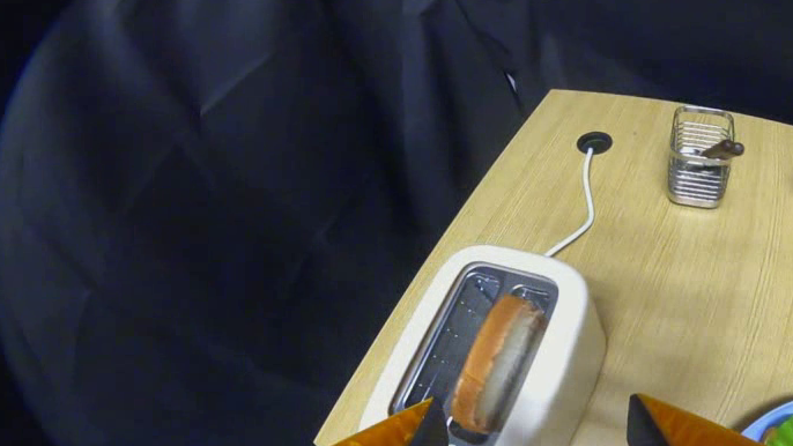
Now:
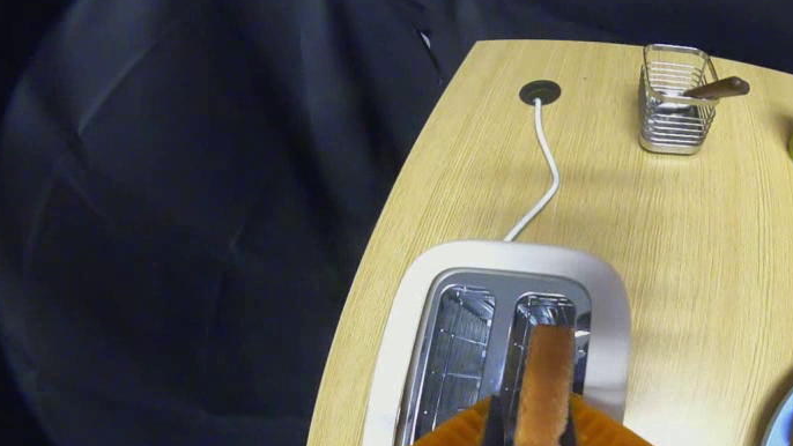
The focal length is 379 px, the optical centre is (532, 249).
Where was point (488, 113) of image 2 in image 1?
[548, 156]
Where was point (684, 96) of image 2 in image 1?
[701, 155]
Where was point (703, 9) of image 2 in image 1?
[755, 70]
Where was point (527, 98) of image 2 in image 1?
[582, 147]
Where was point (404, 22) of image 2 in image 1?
[493, 62]
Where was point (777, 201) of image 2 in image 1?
[783, 256]
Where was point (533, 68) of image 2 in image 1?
[593, 120]
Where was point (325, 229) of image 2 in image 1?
[400, 236]
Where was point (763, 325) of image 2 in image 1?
[741, 364]
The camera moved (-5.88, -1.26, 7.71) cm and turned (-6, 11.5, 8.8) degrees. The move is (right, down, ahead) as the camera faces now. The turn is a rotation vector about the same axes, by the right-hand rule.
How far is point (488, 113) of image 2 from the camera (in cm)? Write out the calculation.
Same point in image 1: (548, 156)
Lens distortion: too large to triangulate
Depth ~ 47.0 cm
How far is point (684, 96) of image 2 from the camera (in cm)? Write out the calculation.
Same point in image 1: (701, 155)
Lens distortion: too large to triangulate
Depth ~ 31.3 cm
